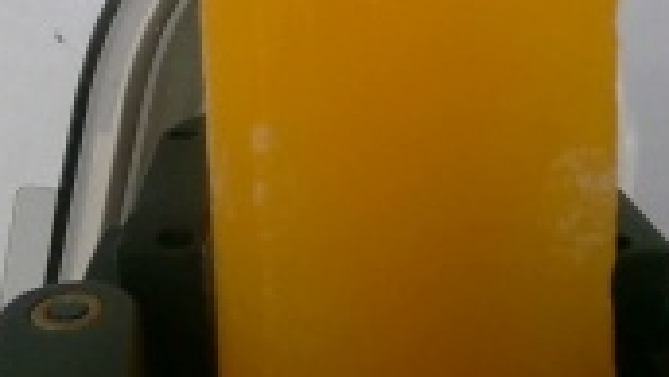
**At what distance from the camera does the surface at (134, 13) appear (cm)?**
11.6cm

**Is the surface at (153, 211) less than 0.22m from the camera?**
Yes

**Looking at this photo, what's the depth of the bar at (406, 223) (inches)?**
2.9in

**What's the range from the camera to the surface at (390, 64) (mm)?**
72mm

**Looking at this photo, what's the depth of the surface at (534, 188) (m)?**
0.074m

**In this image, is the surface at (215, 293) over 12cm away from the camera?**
No

